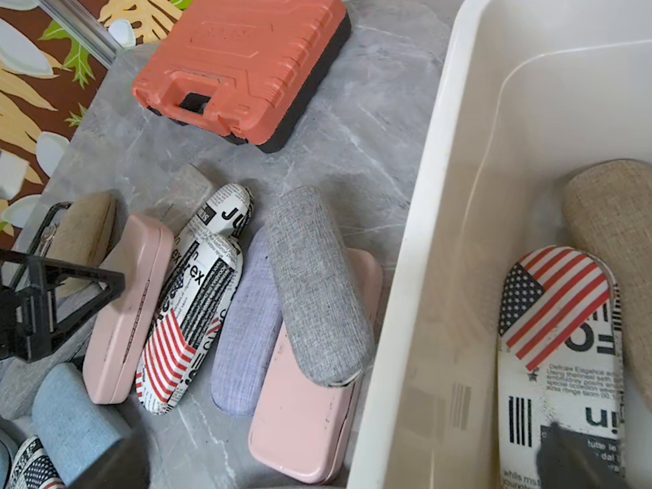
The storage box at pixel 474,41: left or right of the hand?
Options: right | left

right

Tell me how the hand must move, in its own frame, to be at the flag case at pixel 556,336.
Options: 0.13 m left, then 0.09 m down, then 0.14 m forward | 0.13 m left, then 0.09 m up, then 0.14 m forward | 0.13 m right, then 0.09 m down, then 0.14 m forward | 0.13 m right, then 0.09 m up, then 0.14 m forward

0.13 m right, then 0.09 m down, then 0.14 m forward

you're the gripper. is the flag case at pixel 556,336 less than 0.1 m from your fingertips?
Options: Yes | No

No

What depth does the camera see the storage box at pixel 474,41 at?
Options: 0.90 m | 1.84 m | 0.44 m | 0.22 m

0.22 m

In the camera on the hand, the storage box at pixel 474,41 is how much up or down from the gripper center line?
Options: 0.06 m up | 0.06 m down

0.06 m up

